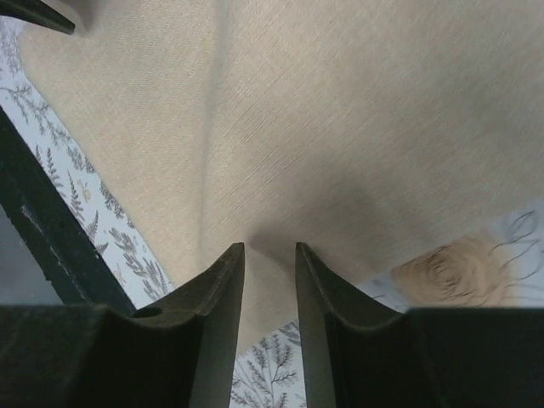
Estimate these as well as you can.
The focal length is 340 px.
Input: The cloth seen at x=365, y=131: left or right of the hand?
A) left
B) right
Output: B)
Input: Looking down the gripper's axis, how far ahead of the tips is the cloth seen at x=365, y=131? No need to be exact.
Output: 3 cm
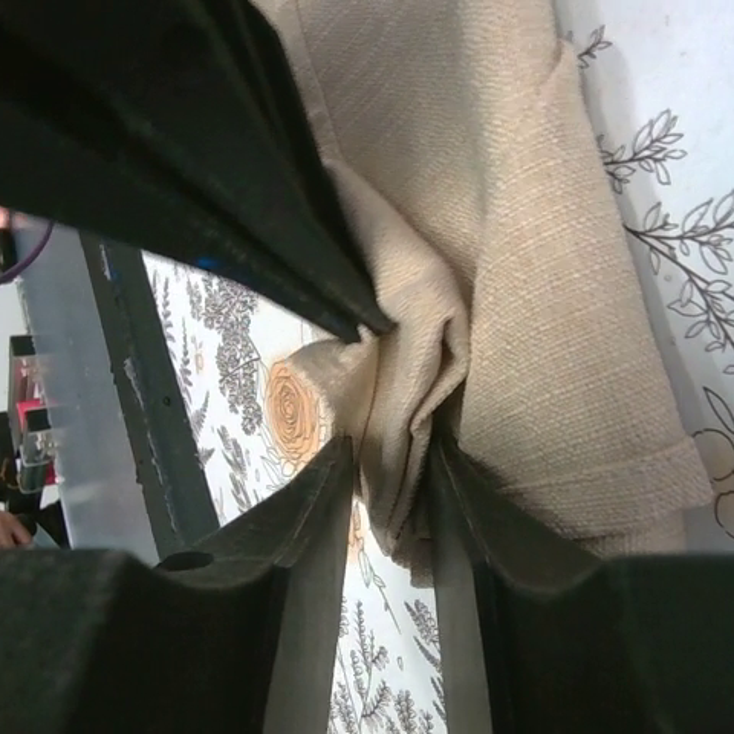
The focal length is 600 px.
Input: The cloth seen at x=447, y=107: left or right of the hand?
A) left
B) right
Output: B)
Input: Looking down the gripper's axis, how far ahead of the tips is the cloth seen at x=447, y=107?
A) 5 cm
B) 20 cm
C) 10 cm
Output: A)
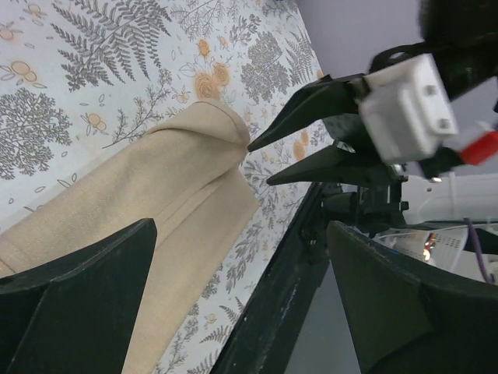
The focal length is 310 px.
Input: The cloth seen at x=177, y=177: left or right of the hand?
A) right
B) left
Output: B)
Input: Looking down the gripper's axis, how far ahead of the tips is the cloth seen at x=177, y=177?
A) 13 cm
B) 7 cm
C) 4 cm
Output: A)
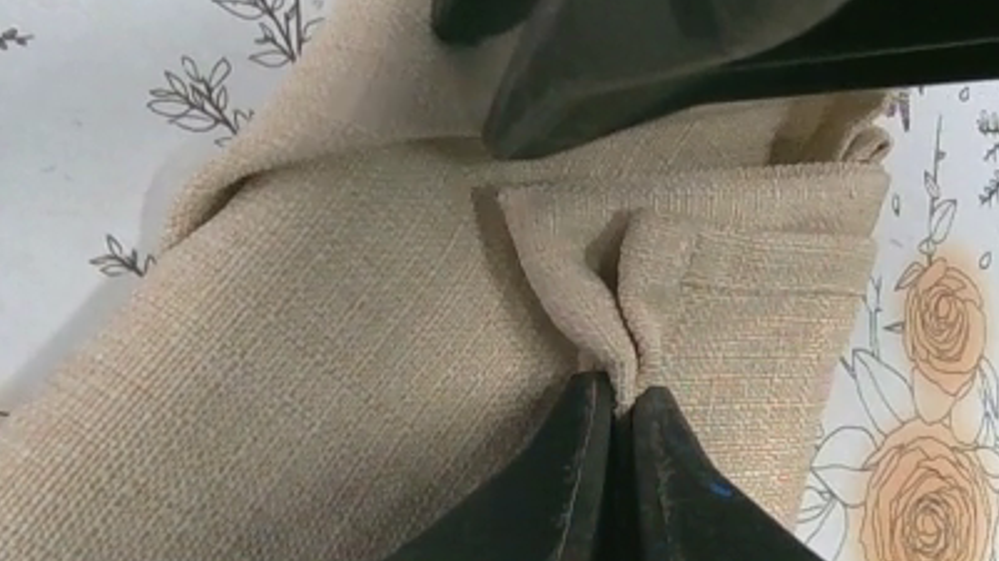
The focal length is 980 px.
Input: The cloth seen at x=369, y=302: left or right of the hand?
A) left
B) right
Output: A)
